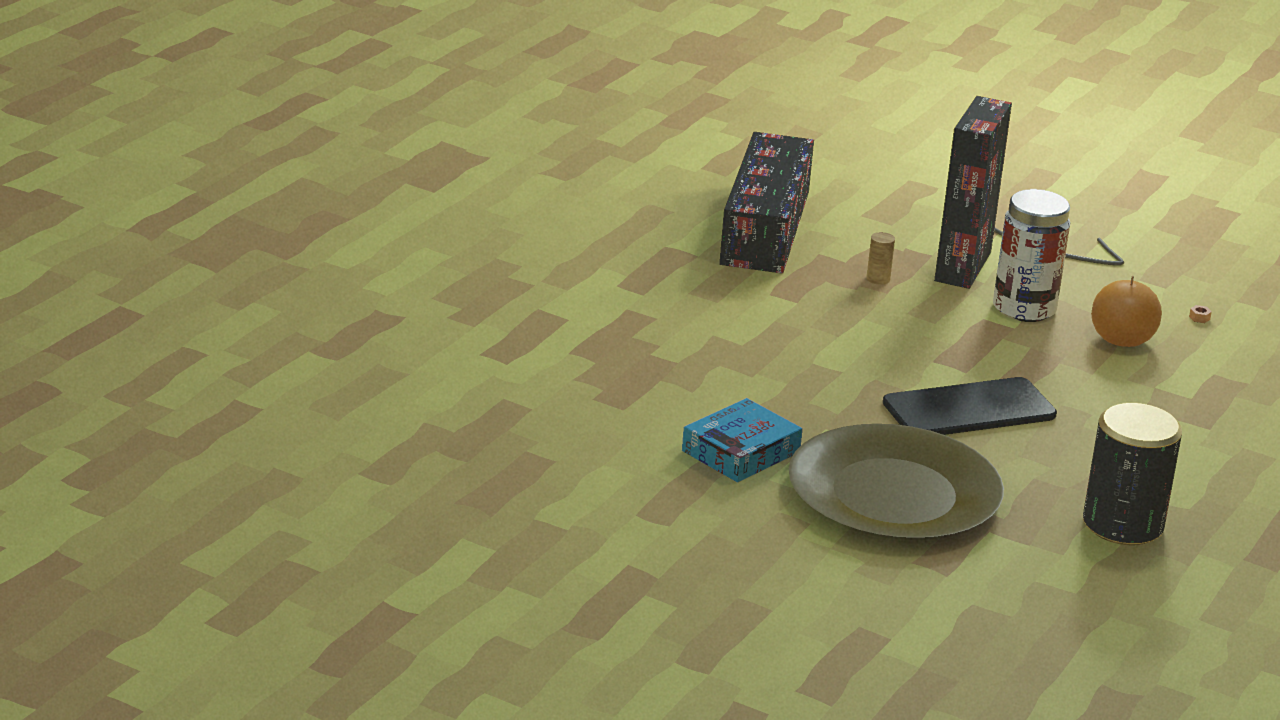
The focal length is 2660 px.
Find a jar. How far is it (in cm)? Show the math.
Location: (1032, 255)
Edges: (1023, 321), (1041, 190)
Size in the image = √((1041 - 1023)² + (321 - 190)²) = 132 px
Real size ≈ 13.6 cm
Distance = focal length × real size / size in the image = 2660 × 13.6 / 132 = 274.1 cm
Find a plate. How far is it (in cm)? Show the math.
Location: (896, 480)
Edges: (789, 467), (1002, 493)
Size in the image = √((1002 - 789)² + (493 - 467)²) = 215 px
Real size ≈ 19.6 cm
Distance = focal length × real size / size in the image = 2660 × 19.6 / 215 = 242.5 cm
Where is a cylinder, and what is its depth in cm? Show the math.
Location: (880, 258)
Edges: (877, 283), (883, 232)
Size in the image = √((883 - 877)² + (283 - 232)²) = 51 px
Real size ≈ 5.5 cm
Distance = focal length × real size / size in the image = 2660 × 5.5 / 51 = 286.9 cm
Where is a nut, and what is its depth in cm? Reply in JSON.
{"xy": [1200, 314], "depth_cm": 278.1}
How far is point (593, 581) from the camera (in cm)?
229.6
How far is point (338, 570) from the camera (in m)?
2.287
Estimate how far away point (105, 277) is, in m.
2.726
